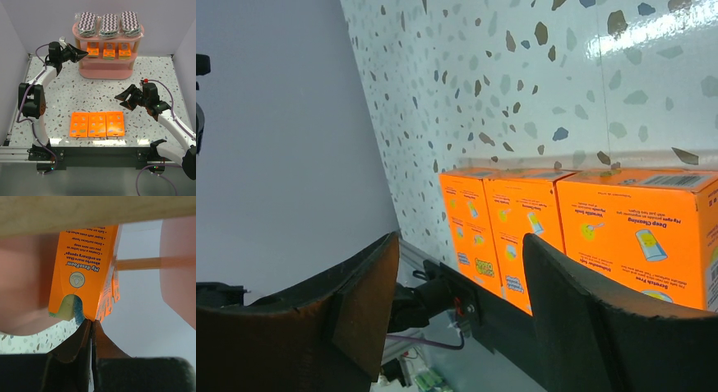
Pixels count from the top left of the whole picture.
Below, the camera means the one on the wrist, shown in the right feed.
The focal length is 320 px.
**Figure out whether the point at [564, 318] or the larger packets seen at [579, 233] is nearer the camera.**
The point at [564, 318]

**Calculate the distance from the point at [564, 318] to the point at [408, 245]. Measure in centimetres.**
71.5 centimetres

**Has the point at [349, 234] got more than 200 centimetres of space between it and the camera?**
No

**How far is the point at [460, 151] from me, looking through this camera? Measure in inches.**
17.7 inches

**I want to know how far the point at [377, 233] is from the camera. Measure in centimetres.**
83.5 centimetres

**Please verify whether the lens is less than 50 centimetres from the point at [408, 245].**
No

